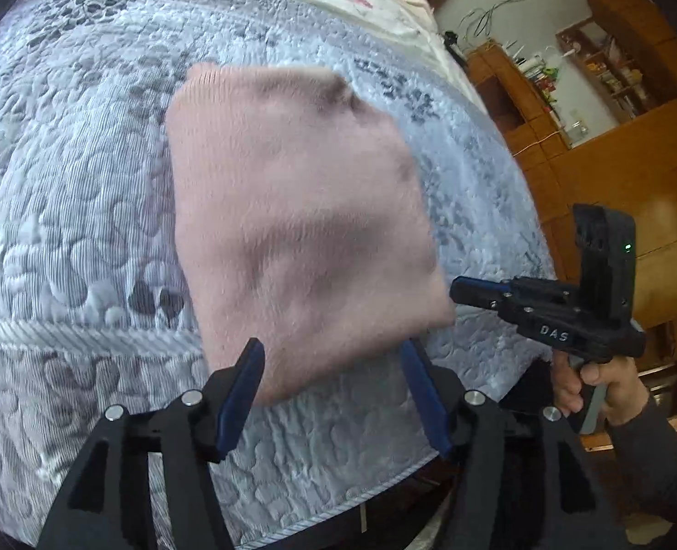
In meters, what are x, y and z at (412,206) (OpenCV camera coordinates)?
(0.064, -0.059, 0.234)

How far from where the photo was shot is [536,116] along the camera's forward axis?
1301 millimetres

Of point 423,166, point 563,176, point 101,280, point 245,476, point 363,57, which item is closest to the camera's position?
point 101,280

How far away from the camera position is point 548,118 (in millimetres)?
1231

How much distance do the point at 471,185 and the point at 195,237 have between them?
0.437 m

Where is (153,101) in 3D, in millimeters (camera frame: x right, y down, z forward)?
(-153, -144, 163)

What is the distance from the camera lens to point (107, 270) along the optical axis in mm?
122

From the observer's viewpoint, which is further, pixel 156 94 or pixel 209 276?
pixel 156 94

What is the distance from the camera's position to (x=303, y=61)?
31.8 centimetres

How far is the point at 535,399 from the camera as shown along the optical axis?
1.075 ft

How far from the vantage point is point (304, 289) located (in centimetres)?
16.0

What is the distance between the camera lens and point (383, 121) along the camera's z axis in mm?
255

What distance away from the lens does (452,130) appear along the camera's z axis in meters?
0.476

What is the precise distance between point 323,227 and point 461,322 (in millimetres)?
229

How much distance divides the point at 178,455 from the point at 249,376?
4.7 cm

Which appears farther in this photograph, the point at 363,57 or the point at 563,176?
the point at 563,176

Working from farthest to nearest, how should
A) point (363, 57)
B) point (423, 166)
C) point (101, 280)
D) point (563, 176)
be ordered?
point (563, 176) > point (363, 57) > point (423, 166) > point (101, 280)

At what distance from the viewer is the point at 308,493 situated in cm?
17.1

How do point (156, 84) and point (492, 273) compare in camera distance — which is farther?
point (492, 273)

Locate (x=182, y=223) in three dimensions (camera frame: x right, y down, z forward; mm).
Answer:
(-82, -27, 130)

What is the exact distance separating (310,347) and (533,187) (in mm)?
1848

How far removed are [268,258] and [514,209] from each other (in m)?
0.618

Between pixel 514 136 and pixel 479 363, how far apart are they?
6.075ft
